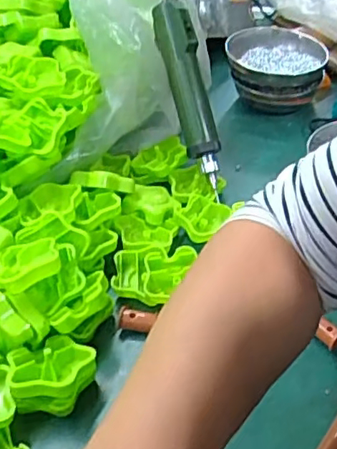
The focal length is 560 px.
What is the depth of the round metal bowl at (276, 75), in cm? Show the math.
Endpoints: (226, 58), (328, 58)
Real span ≈ 16.0 cm
Apparent span = 328 - 226 = 102 px
Distance from the camera = focal length · real span / apparent span = 560 · 16.0 / 102 = 87.8 cm
